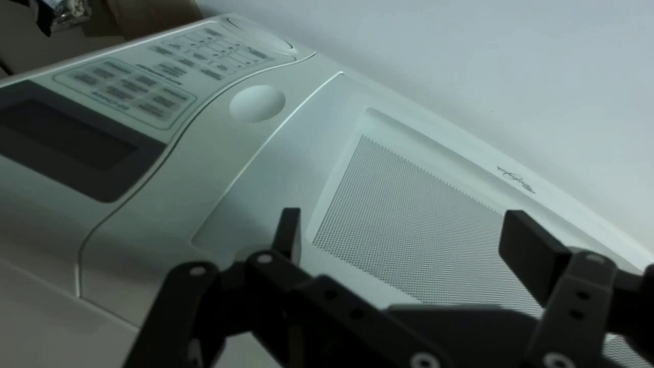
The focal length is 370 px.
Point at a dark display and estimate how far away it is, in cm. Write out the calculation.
Position in the image: (30, 118)
Edges: (7, 107), (120, 160)
Size in pixels = √((120 − 7)² + (160 − 107)²) = 125 px
True size ≈ 5.7 cm
Distance = focal length × true size ÷ size in pixels = 370 × 5.7 ÷ 125 = 16.9 cm
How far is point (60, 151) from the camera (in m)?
0.163
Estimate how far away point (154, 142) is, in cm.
18.6
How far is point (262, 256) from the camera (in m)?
0.117
